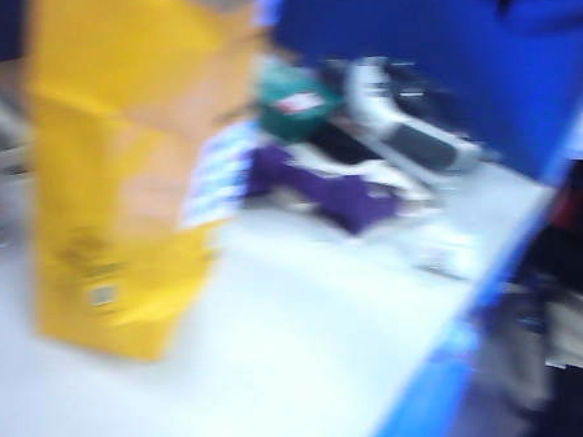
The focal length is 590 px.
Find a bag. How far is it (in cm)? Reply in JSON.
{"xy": [146, 44], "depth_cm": 29.8}
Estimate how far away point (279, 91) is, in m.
0.647
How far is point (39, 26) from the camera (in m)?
0.301
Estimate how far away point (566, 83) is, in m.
0.748
